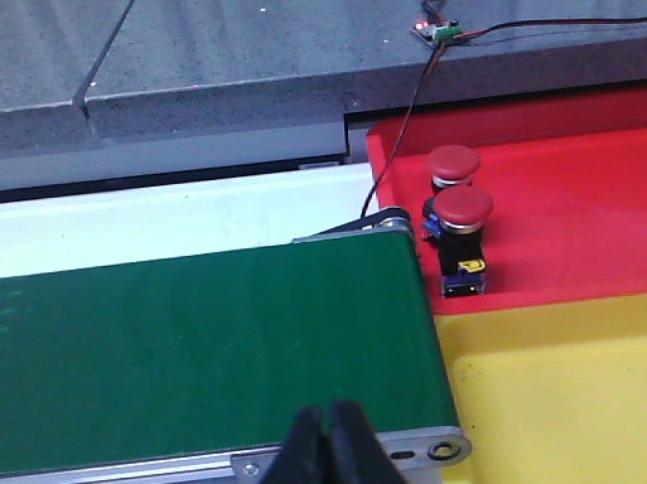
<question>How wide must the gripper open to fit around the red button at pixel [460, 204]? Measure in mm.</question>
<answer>approximately 37mm</answer>
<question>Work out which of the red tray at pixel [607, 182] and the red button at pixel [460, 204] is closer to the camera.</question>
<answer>the red button</answer>
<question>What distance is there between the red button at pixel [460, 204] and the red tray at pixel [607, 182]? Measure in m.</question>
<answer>approximately 0.199m</answer>
